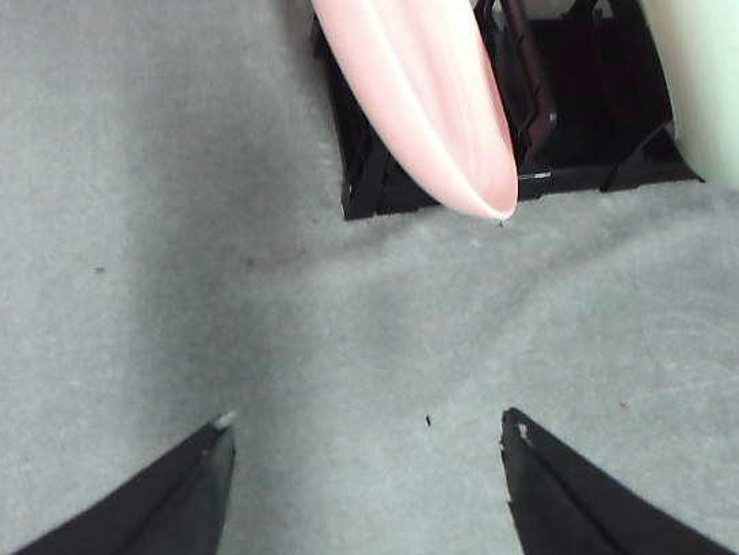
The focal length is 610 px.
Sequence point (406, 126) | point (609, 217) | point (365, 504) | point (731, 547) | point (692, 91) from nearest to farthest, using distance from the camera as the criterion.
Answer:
point (406, 126), point (692, 91), point (365, 504), point (731, 547), point (609, 217)

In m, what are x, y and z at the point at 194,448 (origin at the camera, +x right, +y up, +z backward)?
(-0.030, -0.029, -0.105)

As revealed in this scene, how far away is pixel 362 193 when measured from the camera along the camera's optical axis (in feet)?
1.05

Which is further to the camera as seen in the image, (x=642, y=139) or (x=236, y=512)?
(x=642, y=139)

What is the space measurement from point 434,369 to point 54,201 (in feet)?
0.70

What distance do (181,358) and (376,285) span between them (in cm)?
10.7

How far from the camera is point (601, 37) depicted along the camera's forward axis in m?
0.38

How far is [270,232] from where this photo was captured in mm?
332

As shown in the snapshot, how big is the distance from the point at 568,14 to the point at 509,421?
346 millimetres

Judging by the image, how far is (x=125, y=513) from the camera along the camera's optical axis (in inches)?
3.36

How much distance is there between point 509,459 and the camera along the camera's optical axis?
0.367 feet

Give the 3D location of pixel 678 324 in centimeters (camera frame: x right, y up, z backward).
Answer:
(17.9, -2.8, -35.8)

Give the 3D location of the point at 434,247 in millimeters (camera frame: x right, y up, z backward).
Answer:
(37, 17, -347)

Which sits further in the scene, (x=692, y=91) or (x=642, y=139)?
(x=642, y=139)

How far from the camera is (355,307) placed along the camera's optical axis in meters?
0.33

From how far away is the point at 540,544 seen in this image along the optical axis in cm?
10.0

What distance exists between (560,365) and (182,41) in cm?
28.3

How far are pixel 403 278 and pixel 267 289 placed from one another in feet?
0.24

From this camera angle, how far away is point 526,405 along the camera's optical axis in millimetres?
327

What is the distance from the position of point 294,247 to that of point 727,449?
261 millimetres

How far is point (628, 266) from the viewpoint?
1.200 feet

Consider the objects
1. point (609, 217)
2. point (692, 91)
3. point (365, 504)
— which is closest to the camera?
point (692, 91)

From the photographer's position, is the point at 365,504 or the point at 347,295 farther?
the point at 347,295
